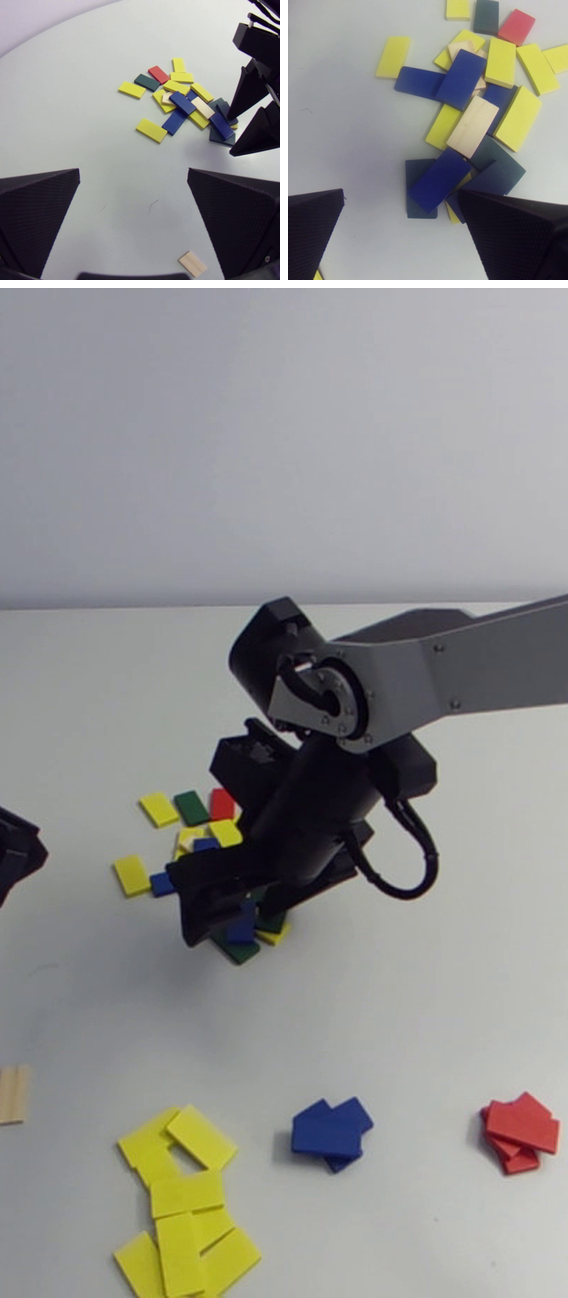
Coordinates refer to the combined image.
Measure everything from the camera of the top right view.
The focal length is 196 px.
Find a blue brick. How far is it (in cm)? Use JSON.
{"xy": [438, 179], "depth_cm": 12.4}
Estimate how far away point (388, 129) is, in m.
0.15
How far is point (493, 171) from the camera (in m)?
0.11
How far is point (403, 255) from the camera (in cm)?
13.5
